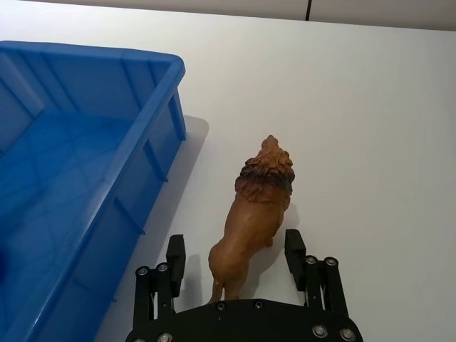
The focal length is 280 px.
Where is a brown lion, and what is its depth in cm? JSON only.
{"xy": [263, 189], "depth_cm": 16.3}
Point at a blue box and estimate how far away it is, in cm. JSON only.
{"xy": [92, 126], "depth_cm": 27.7}
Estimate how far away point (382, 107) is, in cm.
28.1
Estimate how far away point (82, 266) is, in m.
0.14
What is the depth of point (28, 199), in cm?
23.0
